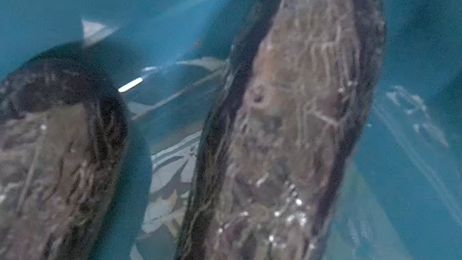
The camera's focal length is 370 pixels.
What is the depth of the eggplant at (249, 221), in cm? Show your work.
Real size ≈ 3.5 cm
Edge pixels: (187, 201), (325, 245)
Size in pixels = √((325 − 187)² + (245 − 201)²) = 145 px
Distance from the camera = focal length × real size / size in pixels = 370 × 3.5 / 145 = 8.9 cm
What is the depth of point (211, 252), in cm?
8.5
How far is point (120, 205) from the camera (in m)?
0.127
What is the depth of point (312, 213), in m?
0.087
